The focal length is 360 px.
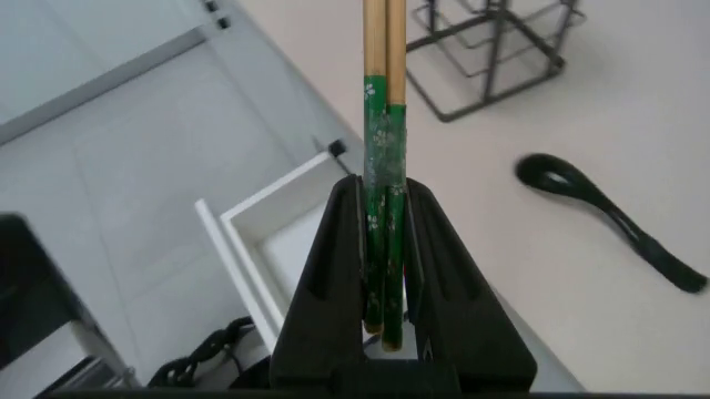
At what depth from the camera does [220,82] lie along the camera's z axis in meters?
1.679

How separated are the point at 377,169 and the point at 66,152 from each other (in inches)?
81.41

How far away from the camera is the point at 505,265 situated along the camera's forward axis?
1.069 ft

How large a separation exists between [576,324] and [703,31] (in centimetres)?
45.6

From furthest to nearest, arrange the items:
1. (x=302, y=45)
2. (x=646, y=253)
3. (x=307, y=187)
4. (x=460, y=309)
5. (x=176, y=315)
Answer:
(x=176, y=315) → (x=307, y=187) → (x=302, y=45) → (x=646, y=253) → (x=460, y=309)

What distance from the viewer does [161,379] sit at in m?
0.867

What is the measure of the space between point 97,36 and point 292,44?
5.331ft

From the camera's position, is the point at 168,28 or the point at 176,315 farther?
the point at 168,28

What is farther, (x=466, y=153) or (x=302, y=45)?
(x=302, y=45)

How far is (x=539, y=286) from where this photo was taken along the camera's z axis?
1.035 ft

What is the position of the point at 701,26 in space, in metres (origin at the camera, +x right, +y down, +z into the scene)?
(0.462, -0.230, 0.476)

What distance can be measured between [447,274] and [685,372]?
0.324 meters

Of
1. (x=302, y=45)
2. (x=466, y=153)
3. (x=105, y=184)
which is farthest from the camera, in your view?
(x=105, y=184)

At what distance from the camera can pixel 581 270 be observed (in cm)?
32.0

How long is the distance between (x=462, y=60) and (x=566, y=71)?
0.415 feet

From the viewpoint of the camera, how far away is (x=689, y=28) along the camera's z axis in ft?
1.556

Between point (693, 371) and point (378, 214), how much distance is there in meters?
0.336

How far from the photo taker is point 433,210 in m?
0.101

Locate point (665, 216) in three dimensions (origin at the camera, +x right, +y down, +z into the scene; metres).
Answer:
(0.297, 0.016, 0.341)

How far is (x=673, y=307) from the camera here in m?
0.301

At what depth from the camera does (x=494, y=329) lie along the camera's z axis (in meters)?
0.073

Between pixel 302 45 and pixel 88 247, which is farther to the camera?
pixel 88 247

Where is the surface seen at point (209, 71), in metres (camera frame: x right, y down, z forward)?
(-0.682, -0.615, 1.731)
